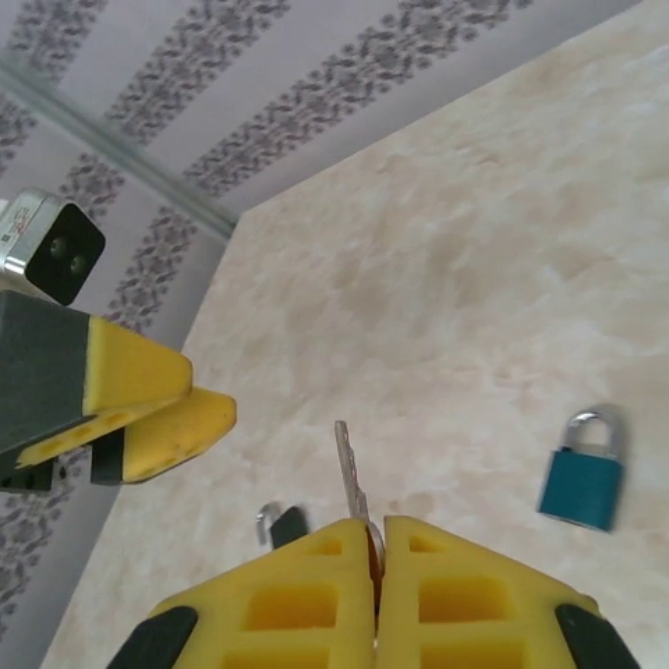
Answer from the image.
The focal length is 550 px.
How far back from the lens is the marble (m)? Number only.
0.370
How far back from the lens is the padlock at (580, 495) (m)? Number only.
0.274
Determine the distance from the marble at (580, 237) to the padlock at (580, 495). Measure in m. Number only.
0.180
Does the padlock at (580, 495) have a width larger than 0.06 m? Answer yes or no.
No.
